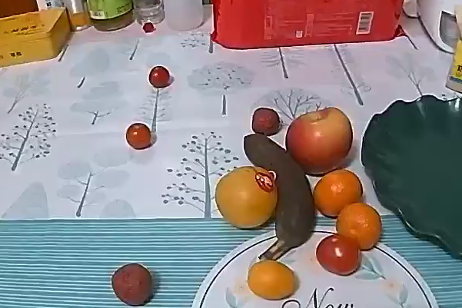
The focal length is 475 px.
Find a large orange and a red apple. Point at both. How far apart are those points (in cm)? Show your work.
Large orange: at (246, 197), depth ~ 40.0 cm
Red apple: at (319, 139), depth ~ 43.9 cm
Offset in the image plane ~ 9.1 cm
Depth offset = 43.9 - 40.0 = 3.9 cm
Total distance = sqrt(offset in the image plane**2 + depth offset**2) = sqrt(9.1**2 + 3.9**2) = 9.9 cm
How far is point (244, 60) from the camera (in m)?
0.635
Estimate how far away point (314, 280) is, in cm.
39.1
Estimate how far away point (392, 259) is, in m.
0.401
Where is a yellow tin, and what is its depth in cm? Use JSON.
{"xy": [13, 39], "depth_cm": 65.2}
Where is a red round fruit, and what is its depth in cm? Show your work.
Location: (338, 253)
Opposite edges: (316, 247), (360, 261)
Apparent span = sqrt((360 - 316)**2 + (261 - 247)**2) = 46 px
True span ~ 3.9 cm
Distance = focal length * true span / apparent span = 475 * 3.9 / 46 = 40.3 cm
